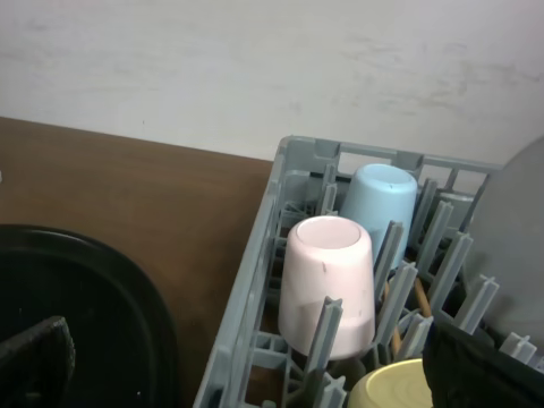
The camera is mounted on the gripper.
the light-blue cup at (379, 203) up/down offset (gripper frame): Down by 65 mm
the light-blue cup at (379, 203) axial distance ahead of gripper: 227 mm
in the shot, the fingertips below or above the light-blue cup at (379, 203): Below
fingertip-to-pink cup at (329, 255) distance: 152 mm
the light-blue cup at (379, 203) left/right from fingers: Right by 117 mm
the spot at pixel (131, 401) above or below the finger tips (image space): Below
